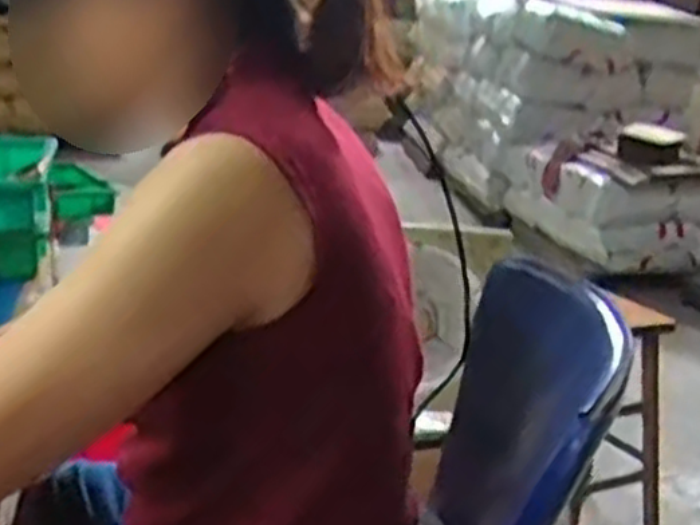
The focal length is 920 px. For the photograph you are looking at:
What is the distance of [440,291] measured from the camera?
5.994 feet

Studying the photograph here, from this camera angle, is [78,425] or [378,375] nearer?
[78,425]

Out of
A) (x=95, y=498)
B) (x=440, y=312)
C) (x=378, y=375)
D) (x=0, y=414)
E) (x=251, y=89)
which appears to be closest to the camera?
(x=0, y=414)

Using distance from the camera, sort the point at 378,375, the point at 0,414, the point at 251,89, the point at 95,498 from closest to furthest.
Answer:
1. the point at 0,414
2. the point at 251,89
3. the point at 378,375
4. the point at 95,498

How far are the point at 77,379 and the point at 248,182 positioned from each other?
179mm

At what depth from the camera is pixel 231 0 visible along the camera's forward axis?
771mm

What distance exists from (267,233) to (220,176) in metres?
0.051

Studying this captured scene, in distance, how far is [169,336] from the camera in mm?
660

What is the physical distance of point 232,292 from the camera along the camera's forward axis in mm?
660

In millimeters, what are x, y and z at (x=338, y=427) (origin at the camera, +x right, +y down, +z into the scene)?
(-10, 153, 847)

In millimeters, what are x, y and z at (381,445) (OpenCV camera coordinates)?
(30, 174, 867)

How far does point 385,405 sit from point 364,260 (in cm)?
16.1

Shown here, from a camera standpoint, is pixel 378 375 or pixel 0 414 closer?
pixel 0 414

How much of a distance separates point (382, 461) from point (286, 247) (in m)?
0.301

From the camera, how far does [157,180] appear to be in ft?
2.167

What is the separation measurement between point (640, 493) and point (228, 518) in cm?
139.1

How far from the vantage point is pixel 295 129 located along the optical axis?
74.1 cm

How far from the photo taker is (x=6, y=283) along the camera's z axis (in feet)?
4.440

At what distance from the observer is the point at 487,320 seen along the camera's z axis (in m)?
1.097

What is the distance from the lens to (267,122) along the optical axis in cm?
73.6

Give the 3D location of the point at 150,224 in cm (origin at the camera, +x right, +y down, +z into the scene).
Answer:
(-13.5, -2.5, 64.8)

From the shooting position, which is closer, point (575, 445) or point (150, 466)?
point (575, 445)

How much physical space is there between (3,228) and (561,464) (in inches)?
36.67
